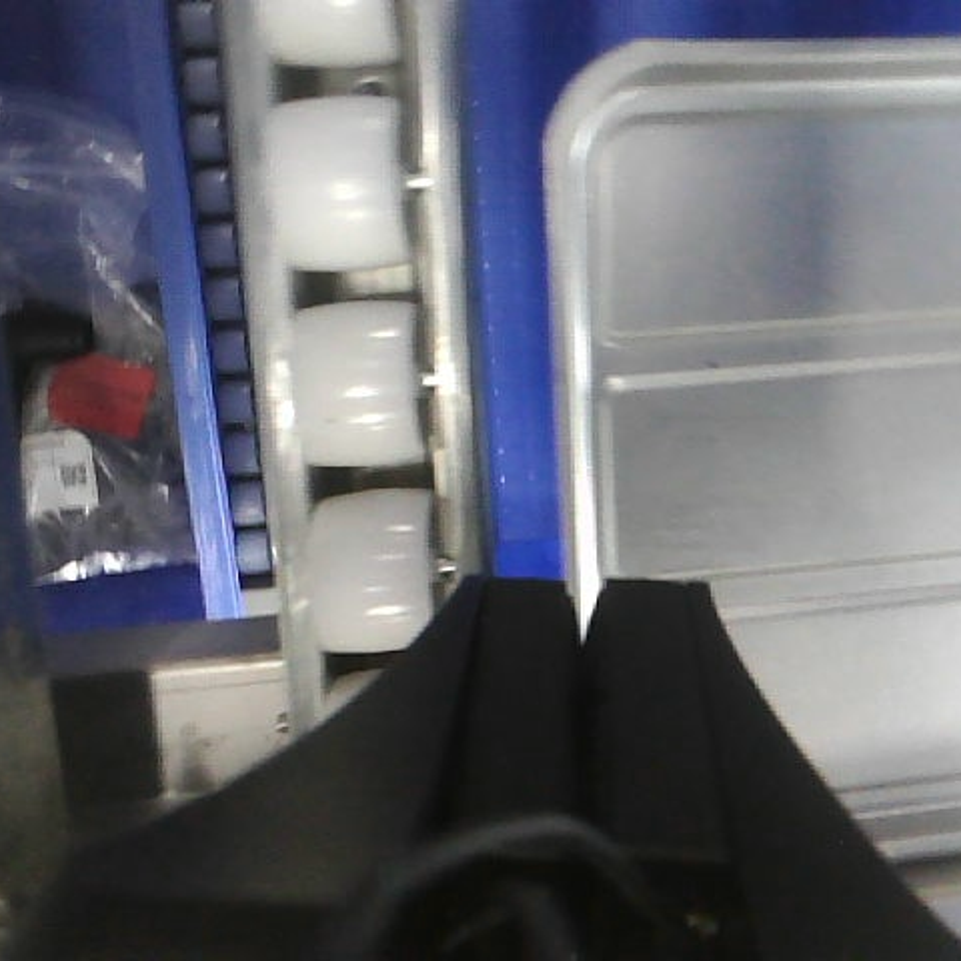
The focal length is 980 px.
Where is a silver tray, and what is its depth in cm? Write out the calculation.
Position in the image: (891, 309)
Endpoints: (886, 45), (886, 845)
Span in pixels = 845 - 45 = 800 px
Actual span ≈ 15.4 cm
Depth = focal length × actual span / span in pixels = 980 × 15.4 / 800 = 18.9 cm
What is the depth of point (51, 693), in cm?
22.0
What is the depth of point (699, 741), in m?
0.082
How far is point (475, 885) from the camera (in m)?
0.065
